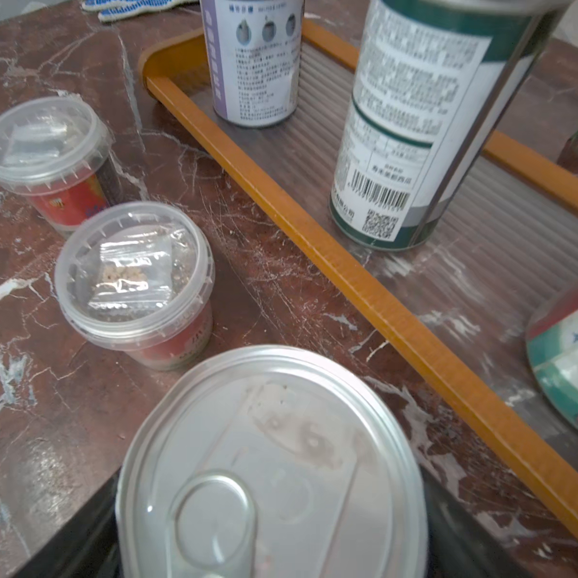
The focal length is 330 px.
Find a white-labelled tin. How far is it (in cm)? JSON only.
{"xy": [252, 29], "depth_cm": 21.4}
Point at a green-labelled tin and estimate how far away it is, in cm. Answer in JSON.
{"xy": [448, 55], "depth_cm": 12.0}
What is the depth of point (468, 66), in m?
0.121
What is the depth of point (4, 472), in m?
0.166
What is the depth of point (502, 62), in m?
0.119
